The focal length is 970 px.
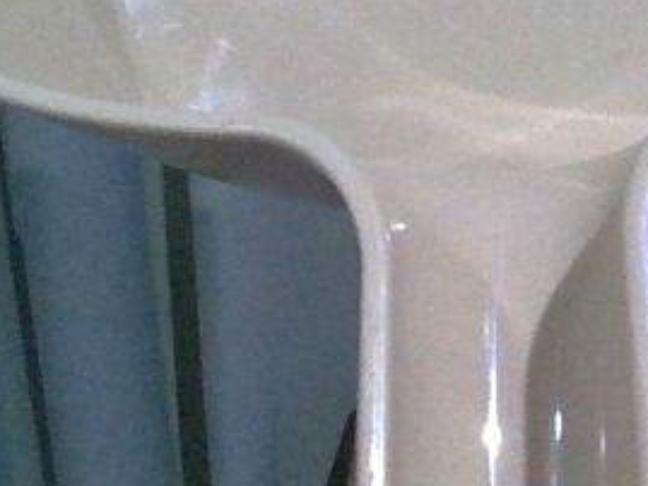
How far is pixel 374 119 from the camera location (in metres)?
0.181

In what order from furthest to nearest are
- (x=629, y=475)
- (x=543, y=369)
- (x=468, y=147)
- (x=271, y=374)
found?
(x=271, y=374), (x=468, y=147), (x=543, y=369), (x=629, y=475)

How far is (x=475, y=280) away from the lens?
4.03 inches

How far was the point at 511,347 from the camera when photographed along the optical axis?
0.099m

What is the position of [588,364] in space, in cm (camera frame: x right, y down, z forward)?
(2.4, 1.1, 8.4)

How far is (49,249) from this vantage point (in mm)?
755

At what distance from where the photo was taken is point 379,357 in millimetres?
83

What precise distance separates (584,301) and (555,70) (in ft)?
0.317

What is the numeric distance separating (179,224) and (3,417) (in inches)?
8.82

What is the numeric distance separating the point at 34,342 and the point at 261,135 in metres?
0.755

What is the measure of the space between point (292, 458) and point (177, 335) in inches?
5.45

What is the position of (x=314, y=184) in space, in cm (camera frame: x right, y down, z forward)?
(-0.1, -0.6, 10.8)

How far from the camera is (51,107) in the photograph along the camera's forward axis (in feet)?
0.361

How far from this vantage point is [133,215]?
0.764m

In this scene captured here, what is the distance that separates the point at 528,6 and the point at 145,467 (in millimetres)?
689

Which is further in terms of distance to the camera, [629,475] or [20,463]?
[20,463]

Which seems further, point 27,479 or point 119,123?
point 27,479

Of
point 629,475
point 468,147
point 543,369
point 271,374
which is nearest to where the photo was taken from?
point 629,475

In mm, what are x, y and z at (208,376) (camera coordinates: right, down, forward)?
(-90, 105, 757)

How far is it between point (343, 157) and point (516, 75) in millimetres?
96

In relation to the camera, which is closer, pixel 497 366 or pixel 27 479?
pixel 497 366

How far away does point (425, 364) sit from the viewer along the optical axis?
91 millimetres

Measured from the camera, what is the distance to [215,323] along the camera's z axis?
74.6 cm
